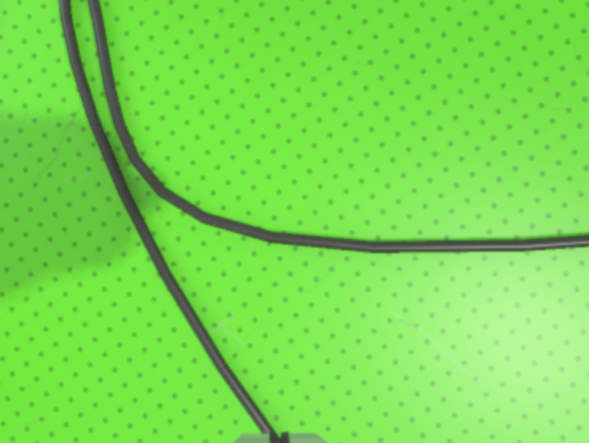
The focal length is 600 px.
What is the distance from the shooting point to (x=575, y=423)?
28.3 cm

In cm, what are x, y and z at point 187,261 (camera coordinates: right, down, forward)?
(-4.9, 1.8, 27.4)

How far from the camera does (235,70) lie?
0.271 metres

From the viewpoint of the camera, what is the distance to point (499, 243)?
27.2 cm

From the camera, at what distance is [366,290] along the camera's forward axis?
0.910ft

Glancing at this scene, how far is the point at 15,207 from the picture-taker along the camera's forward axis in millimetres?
271

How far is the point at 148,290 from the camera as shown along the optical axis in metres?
0.275

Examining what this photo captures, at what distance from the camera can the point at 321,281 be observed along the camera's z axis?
277 millimetres

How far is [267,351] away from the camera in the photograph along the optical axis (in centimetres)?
27.7

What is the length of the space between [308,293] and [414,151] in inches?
3.13

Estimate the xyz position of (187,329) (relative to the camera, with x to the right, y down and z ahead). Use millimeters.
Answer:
(-49, 49, 276)

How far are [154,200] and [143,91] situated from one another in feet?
0.165

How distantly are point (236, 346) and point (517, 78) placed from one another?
6.83 inches

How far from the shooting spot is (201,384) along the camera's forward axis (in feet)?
0.910

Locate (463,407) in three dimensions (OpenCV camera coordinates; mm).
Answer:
(74, 82, 281)
